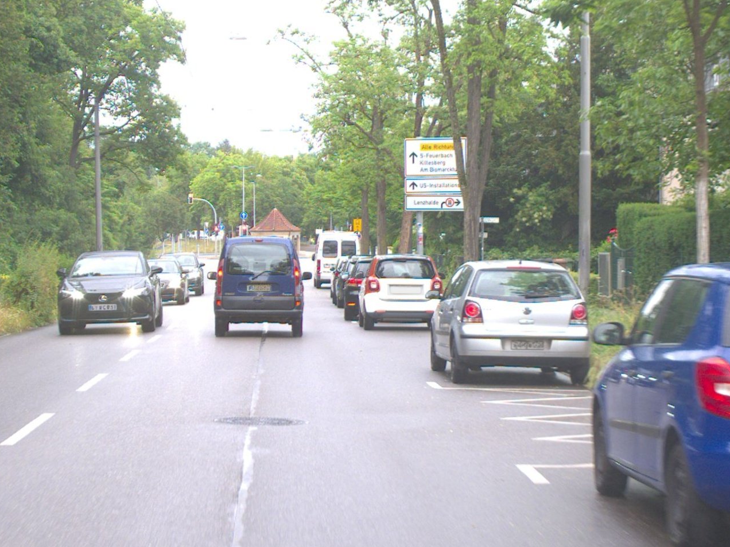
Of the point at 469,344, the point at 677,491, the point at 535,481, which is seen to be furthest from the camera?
the point at 469,344

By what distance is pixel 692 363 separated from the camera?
1019 centimetres

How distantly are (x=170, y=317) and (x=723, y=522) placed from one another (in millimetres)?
29483

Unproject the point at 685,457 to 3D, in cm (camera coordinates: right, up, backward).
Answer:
(167, -95, -1033)

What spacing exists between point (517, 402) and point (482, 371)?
9.13 feet

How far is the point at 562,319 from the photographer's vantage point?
22.8 m

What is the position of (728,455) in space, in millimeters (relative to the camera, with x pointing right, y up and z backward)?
(1762, -879, -9597)

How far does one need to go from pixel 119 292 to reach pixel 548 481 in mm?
25696

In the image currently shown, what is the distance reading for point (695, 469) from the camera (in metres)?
10.0

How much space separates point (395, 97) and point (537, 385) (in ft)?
181

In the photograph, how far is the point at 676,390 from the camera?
10.4 metres

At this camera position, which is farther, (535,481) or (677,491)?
(535,481)

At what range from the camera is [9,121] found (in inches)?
2650

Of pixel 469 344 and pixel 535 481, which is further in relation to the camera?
pixel 469 344

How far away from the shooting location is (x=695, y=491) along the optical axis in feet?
32.9

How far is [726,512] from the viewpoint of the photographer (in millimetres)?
9718

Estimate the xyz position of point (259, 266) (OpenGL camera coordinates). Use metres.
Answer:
(-1.87, 0.12, -34.81)

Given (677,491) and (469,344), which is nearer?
(677,491)

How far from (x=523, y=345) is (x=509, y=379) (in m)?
1.10

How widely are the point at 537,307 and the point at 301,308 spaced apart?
12522 millimetres

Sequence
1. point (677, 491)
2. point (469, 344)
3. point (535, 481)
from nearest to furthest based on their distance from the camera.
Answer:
point (677, 491) → point (535, 481) → point (469, 344)

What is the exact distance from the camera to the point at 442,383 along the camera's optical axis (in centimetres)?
2306

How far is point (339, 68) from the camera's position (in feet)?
256
